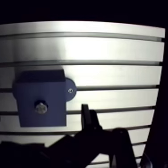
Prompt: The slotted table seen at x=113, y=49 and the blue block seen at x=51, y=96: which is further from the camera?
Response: the slotted table

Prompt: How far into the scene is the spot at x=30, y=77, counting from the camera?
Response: 0.259 m

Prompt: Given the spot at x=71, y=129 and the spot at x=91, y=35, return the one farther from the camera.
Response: the spot at x=71, y=129

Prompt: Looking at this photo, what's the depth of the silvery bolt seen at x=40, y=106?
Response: 0.237 m

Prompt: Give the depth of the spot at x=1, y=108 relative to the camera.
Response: 0.312 m

